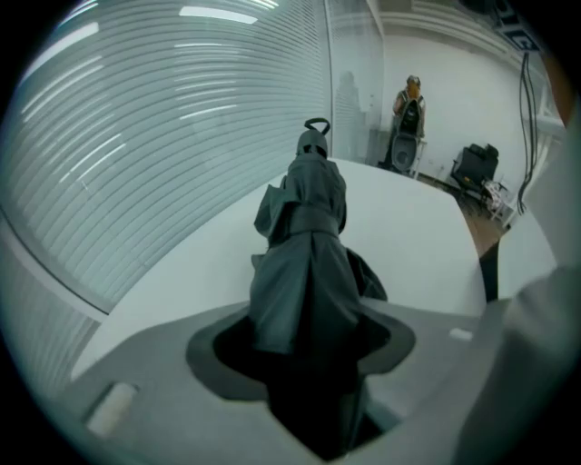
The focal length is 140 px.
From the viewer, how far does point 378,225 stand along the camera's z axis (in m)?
0.30

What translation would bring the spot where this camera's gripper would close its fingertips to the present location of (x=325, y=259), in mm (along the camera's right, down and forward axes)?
(13, -36, -23)

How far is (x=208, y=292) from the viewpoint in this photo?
0.22 m

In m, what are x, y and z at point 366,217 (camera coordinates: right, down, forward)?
(0.186, -0.037, 0.326)

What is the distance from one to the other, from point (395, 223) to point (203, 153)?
523mm

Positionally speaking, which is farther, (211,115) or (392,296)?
(211,115)

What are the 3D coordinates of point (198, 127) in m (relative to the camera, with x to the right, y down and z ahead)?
(-0.232, -0.255, 0.246)

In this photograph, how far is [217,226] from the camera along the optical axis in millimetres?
354

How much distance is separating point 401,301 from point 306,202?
229 millimetres

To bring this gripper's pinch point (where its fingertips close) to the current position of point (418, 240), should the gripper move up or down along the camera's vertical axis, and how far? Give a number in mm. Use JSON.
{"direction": "up", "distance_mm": 34}

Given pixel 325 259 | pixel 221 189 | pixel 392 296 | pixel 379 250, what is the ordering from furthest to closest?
pixel 221 189 → pixel 379 250 → pixel 392 296 → pixel 325 259

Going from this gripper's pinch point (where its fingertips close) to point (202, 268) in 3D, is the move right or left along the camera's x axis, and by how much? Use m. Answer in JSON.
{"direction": "left", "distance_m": 0.203}

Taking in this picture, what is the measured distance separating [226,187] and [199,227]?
0.15 meters

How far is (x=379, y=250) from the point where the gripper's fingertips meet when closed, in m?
0.22

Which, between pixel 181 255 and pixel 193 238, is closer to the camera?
pixel 181 255

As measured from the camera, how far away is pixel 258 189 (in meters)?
0.48

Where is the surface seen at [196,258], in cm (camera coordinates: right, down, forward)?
(-22.7, 6.2, 27.9)

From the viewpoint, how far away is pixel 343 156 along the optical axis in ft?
3.32

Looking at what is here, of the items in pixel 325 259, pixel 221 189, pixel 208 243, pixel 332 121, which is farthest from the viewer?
pixel 332 121

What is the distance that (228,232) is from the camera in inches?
13.00

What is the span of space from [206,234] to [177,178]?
0.16 metres

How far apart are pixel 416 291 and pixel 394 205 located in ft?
0.87

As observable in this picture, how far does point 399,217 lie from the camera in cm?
31.4

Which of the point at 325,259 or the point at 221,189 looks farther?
the point at 221,189

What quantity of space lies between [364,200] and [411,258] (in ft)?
0.70

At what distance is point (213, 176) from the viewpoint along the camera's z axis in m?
0.34

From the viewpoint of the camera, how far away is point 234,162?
37.6cm
